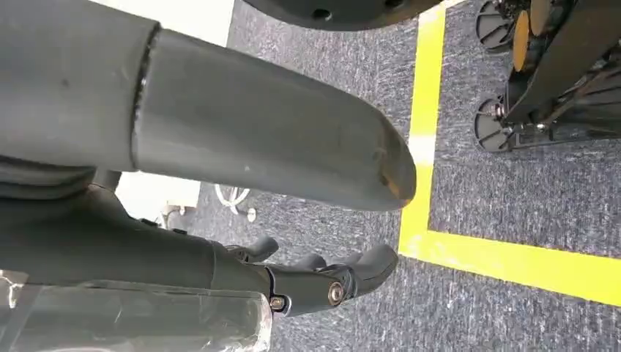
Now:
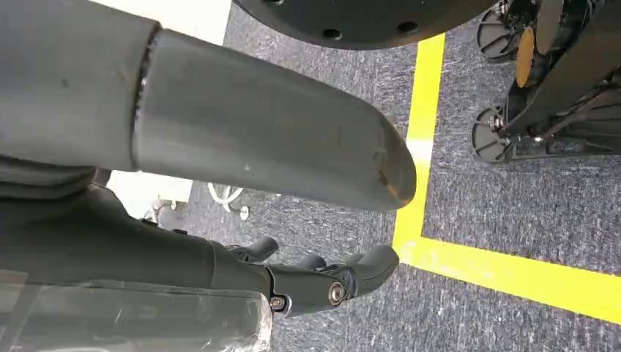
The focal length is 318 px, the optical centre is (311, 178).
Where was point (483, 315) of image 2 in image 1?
[493, 306]
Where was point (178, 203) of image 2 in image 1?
[186, 208]
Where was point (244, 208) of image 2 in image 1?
[251, 210]
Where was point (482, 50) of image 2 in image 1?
[482, 41]
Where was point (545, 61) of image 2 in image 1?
[540, 43]
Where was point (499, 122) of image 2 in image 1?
[500, 111]
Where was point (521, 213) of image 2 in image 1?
[527, 201]
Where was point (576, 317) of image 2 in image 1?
[587, 303]
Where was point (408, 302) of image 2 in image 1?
[416, 296]
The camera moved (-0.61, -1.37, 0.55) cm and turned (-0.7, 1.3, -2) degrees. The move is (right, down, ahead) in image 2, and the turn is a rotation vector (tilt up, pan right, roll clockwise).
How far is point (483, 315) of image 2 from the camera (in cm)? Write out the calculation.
In image 1: (493, 306)
Lens distortion: small
Without the rotation = (493, 306) rotated by (0.7, -1.3, 2) degrees = (478, 306)
Parallax in y = 306 - 315 = -9 px, too small to triangulate
Depth ≈ 55.2 cm
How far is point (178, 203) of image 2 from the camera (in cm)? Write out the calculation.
In image 1: (186, 208)
Lens distortion: small
Without the rotation = (186, 208) rotated by (0.7, -1.3, 2) degrees = (177, 200)
Parallax in y = 200 - 203 = -3 px, too small to triangulate
Depth ≈ 151.2 cm
